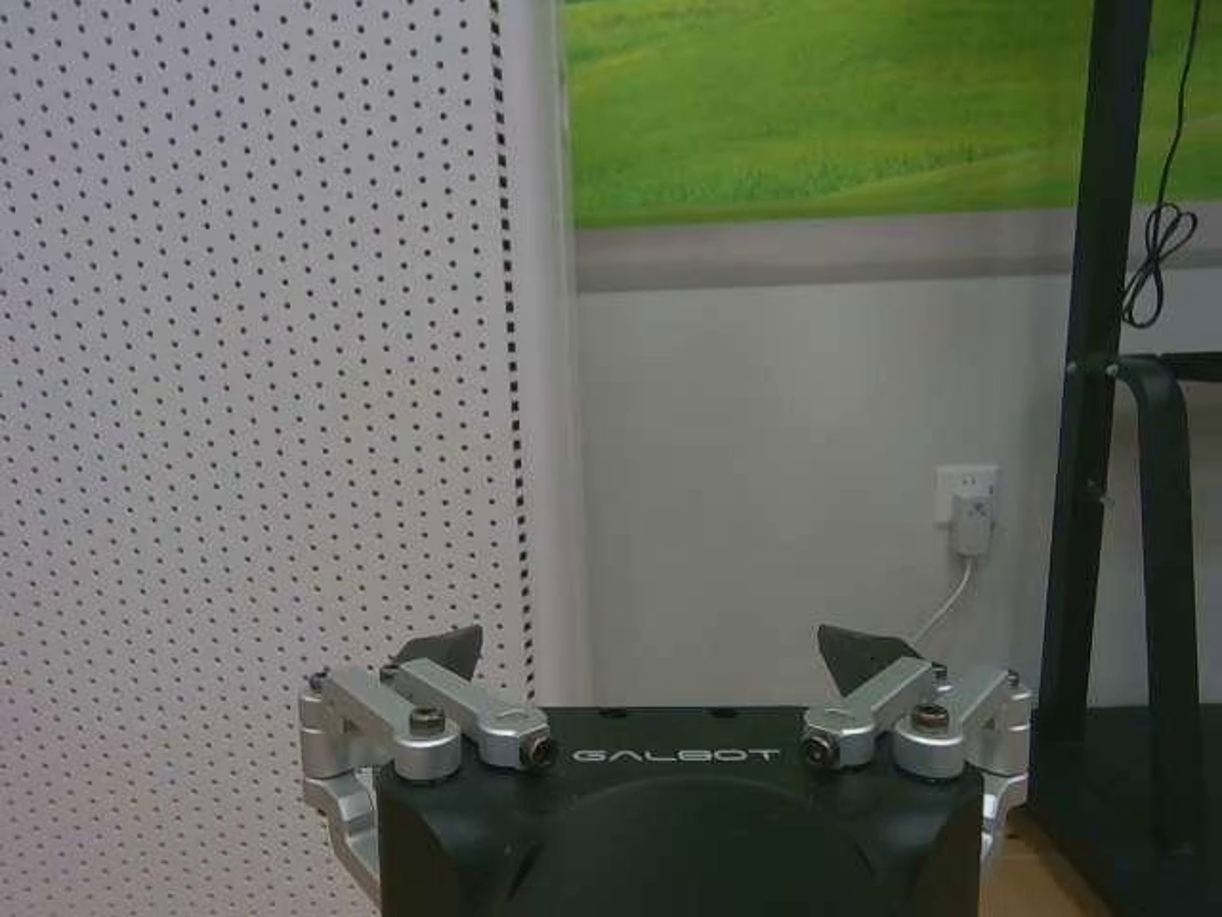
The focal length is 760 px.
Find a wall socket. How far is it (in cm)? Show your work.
Pixel: (957, 478)
Edge pixels: (936, 494), (995, 494)
Apparent size = 995 - 936 = 59 px
True size ~ 7.9 cm
Distance from the camera = focal length * true size / apparent size = 760 * 7.9 / 59 = 101.8 cm
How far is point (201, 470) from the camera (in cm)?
54.1
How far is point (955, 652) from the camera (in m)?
1.089
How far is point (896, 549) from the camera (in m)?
1.071
